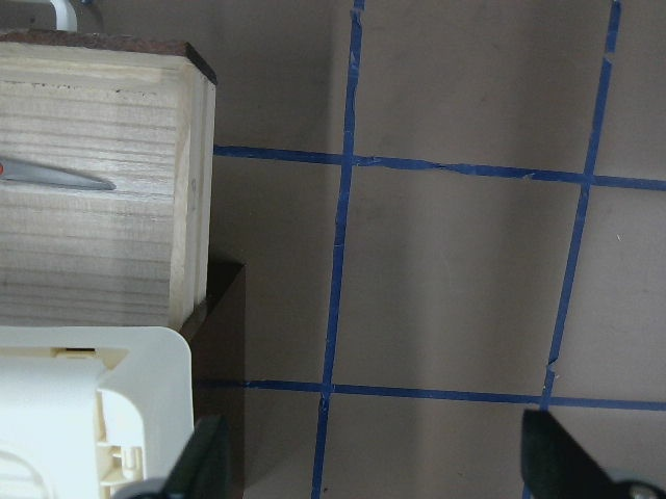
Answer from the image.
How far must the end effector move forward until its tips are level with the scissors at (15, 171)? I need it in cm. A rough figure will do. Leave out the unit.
19
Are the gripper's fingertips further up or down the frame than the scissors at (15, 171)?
down
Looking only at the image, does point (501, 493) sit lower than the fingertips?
yes
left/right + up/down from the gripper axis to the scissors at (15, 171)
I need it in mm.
240 left; 93 up
